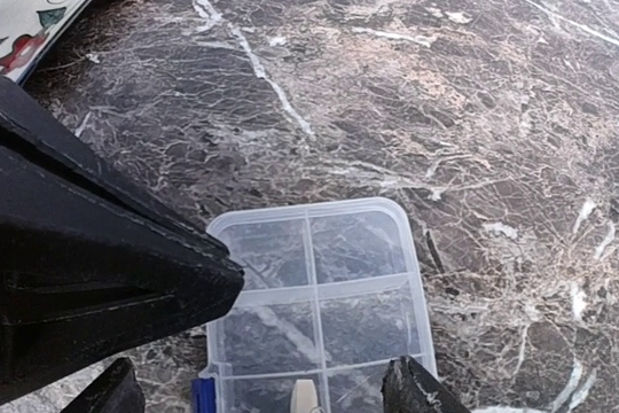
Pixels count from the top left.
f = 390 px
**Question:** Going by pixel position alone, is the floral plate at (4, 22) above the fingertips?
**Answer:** yes

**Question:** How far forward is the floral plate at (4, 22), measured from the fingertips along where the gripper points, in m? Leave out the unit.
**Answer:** 0.178

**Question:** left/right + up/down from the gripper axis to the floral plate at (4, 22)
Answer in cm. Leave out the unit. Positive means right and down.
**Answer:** -17.9, -9.3

